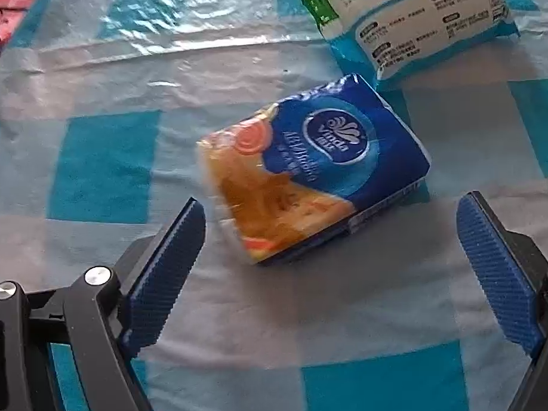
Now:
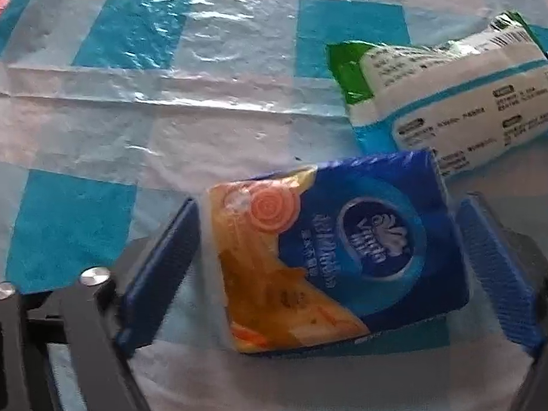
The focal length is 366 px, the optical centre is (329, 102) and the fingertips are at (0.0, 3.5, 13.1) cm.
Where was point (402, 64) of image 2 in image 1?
out of view
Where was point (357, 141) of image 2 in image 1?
[331, 49]
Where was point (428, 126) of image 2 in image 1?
[381, 26]
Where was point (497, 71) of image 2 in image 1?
out of view
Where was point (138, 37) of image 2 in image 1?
[149, 10]
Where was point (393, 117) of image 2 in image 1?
[354, 26]
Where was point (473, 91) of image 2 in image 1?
out of view
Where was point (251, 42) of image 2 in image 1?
out of view
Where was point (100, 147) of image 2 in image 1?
[129, 89]
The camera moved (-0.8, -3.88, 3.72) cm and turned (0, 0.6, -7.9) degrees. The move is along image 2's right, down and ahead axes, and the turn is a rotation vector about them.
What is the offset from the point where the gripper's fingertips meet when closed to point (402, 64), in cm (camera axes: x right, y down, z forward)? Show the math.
Same point in image 1: out of view, so can't triangulate
Estimated depth ≈ 13.7 cm
Right of the camera = (x - centre x) · depth / focal length = (402 - 329) · 13.7 / 366 = 2.7 cm
Down from the camera = (y - centre y) · depth / focal length = (64 - 102) · 13.7 / 366 = -1.4 cm
From the fingertips = (right, down, depth) - fingertips = (2.7, -1.4, 13.7) - (0.0, 3.5, 13.1) = (2.7, -4.9, 0.6) cm
If I closed now, would that point be between the fingertips? no
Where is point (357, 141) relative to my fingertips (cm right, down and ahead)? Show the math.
Same point in image 1: (331, 49)
Lens distortion: small
Without the rotation = (331, 49) rotated by (0, -0.6, 7.9) degrees = (334, 50)
Parallax in y = 50 - 141 = -91 px
Pixels from centre = 50 - 102 = -52 px
Depth = (focal length · move down - pixels from centre · move ahead) / parallax = (366 · (-3.88) - (-52) · 3.72) / (-91) = (-1420.08 - (-193.44)) / (-91) = -1226.64 / (-91) = 13.5 cm
Right of the camera = (x - centre x) · depth / focal length = (357 - 329) · 13.5 / 366 = 1.0 cm
Down from the camera = (y - centre y) · depth / focal length = (141 - 102) · 13.5 / 366 = 1.4 cm
From the fingertips = (right, down, depth) - fingertips = (1.0, 1.4, 13.5) - (0.0, 3.5, 13.1) = (1.0, -2.1, 0.4) cm
If I closed now, would that point be between the fingertips? no
